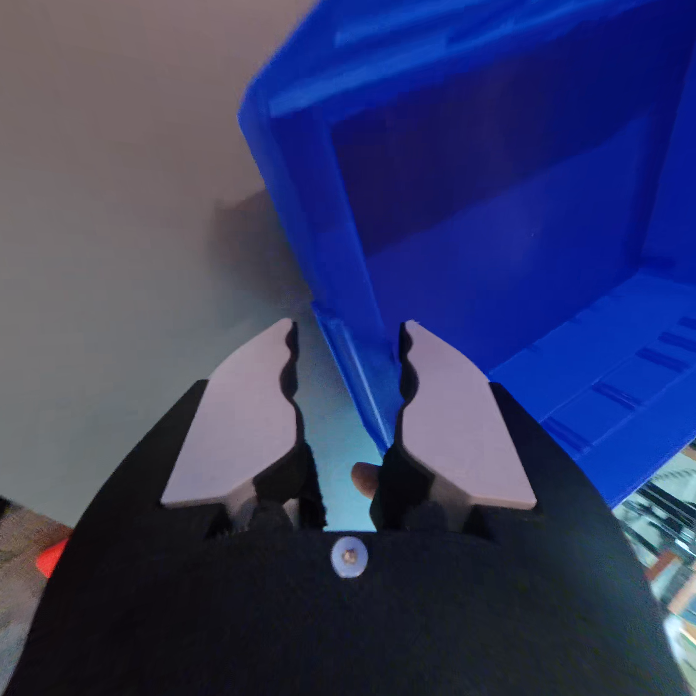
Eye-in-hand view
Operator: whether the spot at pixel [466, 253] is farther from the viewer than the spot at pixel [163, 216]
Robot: Yes.
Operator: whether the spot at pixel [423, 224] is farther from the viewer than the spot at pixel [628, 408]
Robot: No.
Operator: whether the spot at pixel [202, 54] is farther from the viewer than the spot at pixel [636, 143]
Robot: No.
